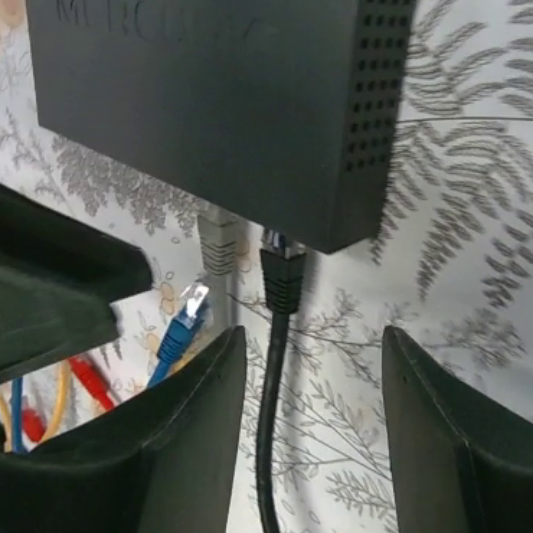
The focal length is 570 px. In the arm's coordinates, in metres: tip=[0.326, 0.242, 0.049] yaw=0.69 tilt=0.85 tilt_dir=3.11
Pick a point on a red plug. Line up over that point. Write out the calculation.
Red plug: at (85, 373)
Where the gripper would land: (390, 300)
Offset right in the image: about -0.201 m
Offset up in the image: about -0.101 m
Image right, in the arm's axes = (cos(yaw), sin(yaw)) = (cos(0.69), sin(0.69)) = (0.771, 0.637)
Image up, in the arm's axes = (-sin(yaw), cos(yaw)) = (-0.637, 0.771)
Move = offset right * image right + offset up * image up = -0.201 * (0.771, 0.637) + (-0.101) * (-0.637, 0.771) = (-0.091, -0.206) m
Goal = tip + move = (0.326, 0.242) + (-0.091, -0.206) = (0.235, 0.036) m
Length of the move = sqrt((-0.091)^2 + (-0.206)^2) = 0.225 m
Lined up to begin with (within 0.02 m)? 0.225 >= 0.02, so no
